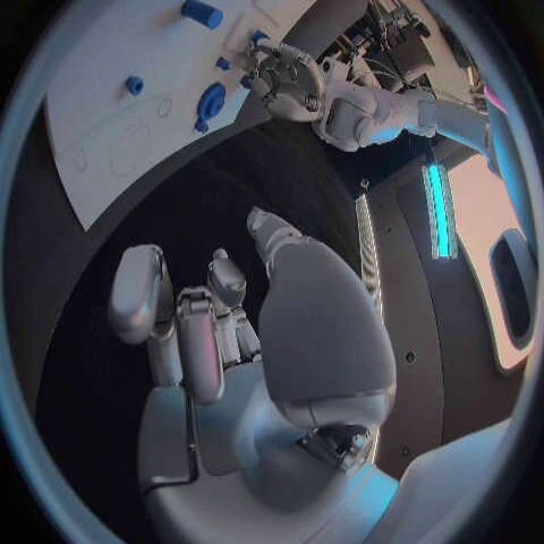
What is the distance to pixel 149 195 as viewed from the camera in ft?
0.761

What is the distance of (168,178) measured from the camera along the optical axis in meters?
0.262

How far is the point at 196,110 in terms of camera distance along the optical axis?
18.4 centimetres

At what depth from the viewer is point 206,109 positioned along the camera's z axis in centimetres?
18.9

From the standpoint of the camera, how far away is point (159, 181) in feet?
0.797

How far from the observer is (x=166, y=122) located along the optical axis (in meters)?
0.147
